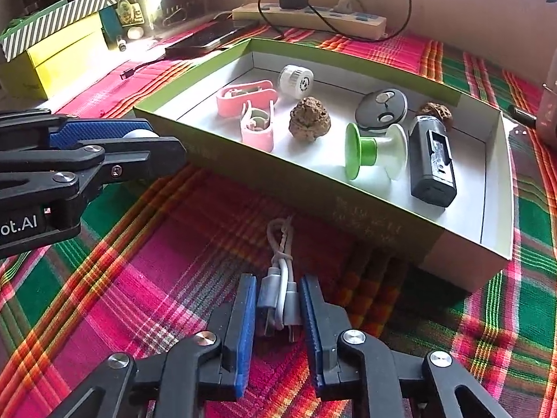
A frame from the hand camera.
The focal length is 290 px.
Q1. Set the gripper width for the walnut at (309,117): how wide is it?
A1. 27 millimetres

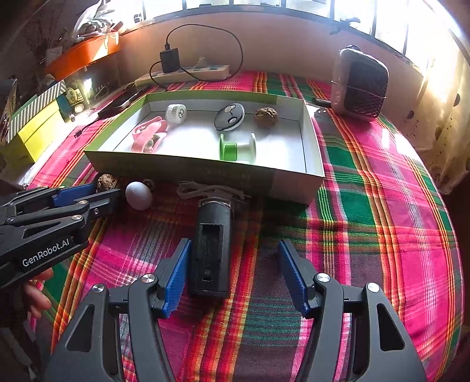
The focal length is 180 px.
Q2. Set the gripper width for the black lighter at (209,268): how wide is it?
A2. 23 millimetres

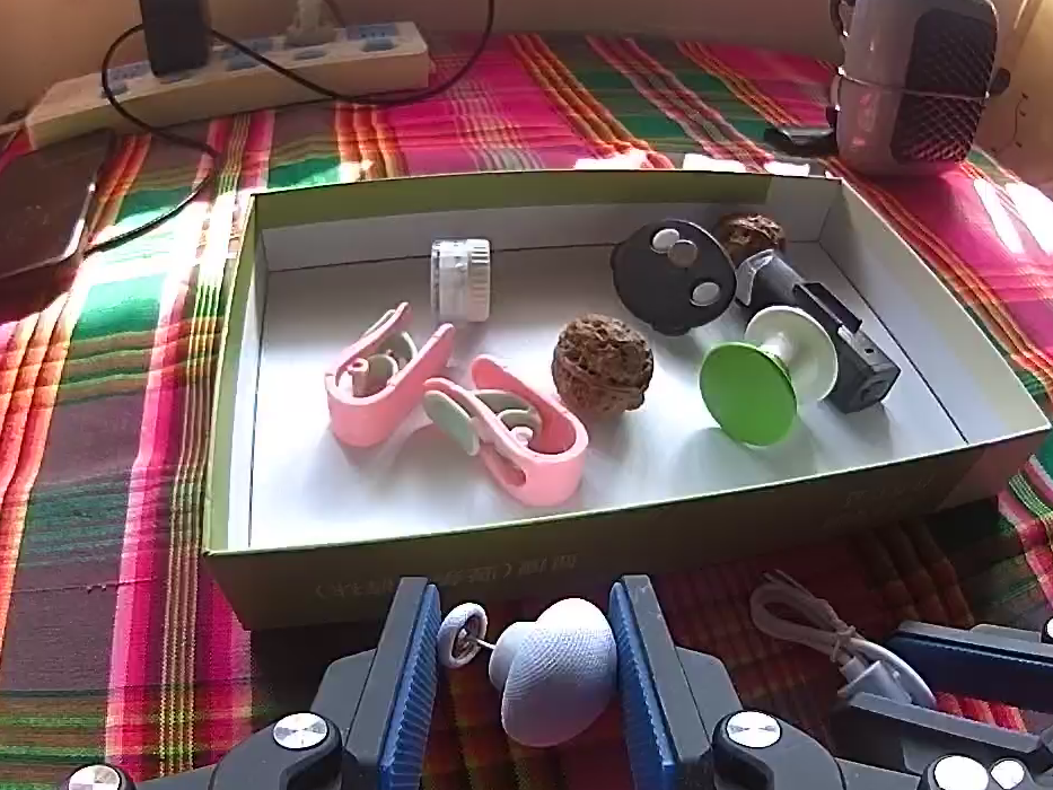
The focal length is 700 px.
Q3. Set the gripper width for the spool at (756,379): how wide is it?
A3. 25 millimetres

